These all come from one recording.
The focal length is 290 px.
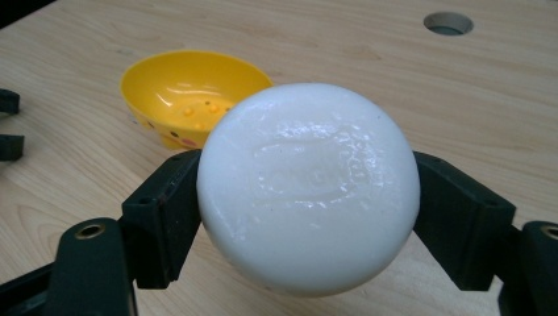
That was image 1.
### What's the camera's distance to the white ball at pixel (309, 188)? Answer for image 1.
0.075 m

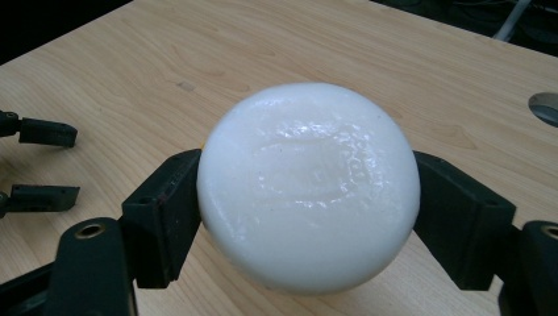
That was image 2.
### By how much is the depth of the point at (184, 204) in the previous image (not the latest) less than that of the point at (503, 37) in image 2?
1.179 m

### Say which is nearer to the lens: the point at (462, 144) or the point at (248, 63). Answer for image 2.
The point at (462, 144)

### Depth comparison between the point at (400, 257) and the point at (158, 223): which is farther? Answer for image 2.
The point at (400, 257)

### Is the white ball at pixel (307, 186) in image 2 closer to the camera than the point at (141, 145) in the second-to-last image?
Yes

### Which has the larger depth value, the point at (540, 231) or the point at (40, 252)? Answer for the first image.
The point at (40, 252)

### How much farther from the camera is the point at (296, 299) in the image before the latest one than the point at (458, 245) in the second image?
0.090 m

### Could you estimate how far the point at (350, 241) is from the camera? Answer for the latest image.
0.073 m

